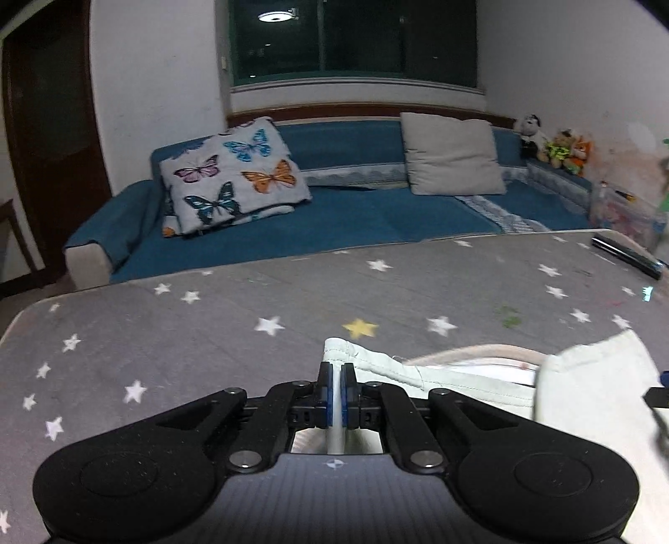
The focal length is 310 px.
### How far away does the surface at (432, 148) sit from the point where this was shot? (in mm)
1464 millimeters

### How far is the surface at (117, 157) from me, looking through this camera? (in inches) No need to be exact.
54 inches

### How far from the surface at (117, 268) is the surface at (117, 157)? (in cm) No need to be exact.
92 centimeters

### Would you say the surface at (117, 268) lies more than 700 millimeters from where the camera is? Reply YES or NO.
YES

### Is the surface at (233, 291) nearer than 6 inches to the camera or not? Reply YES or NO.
NO

